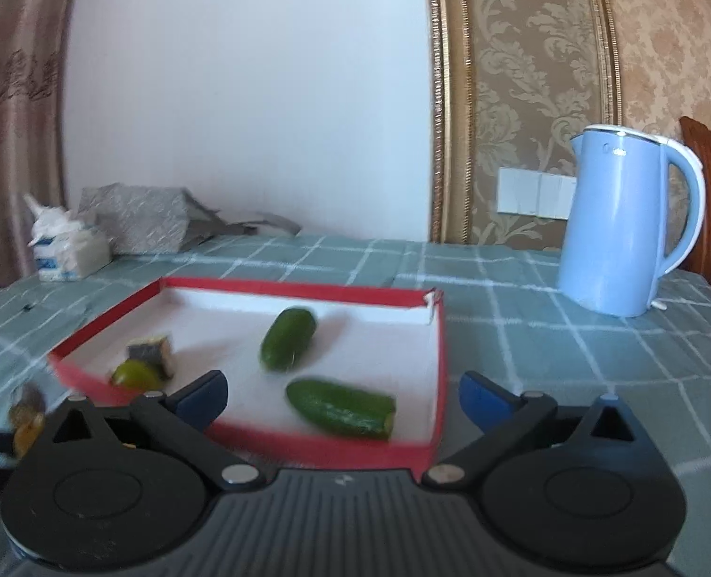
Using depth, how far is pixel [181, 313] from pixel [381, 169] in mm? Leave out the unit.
540

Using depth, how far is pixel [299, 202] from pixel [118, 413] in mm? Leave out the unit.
768

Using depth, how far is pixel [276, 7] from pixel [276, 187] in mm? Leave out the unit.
468

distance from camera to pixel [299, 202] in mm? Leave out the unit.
800

